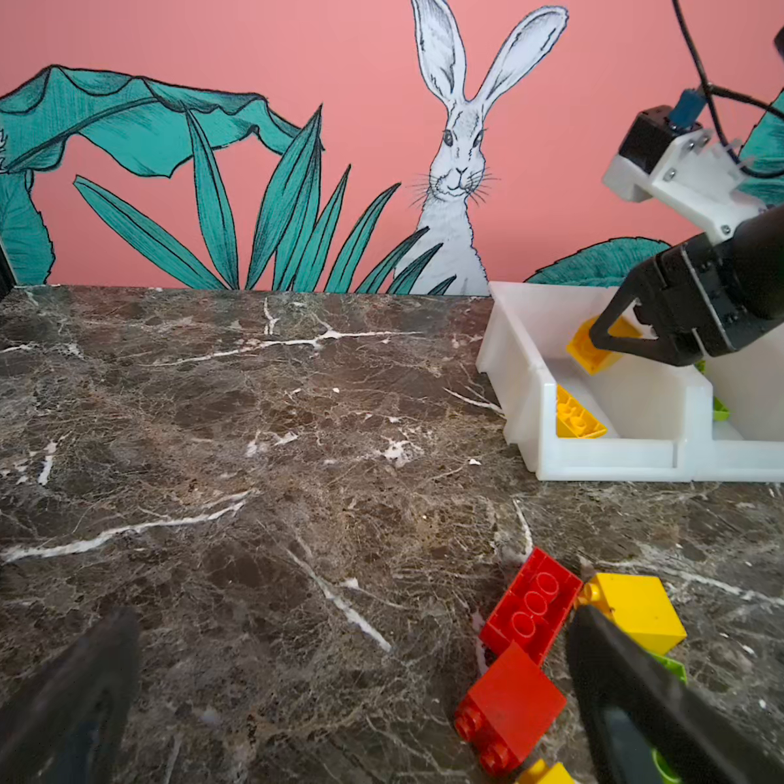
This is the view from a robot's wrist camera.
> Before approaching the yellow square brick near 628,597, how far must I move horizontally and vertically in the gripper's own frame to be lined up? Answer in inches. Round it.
6 in to the right / 5 in down
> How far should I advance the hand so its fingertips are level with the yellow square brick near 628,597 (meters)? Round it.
0.11 m
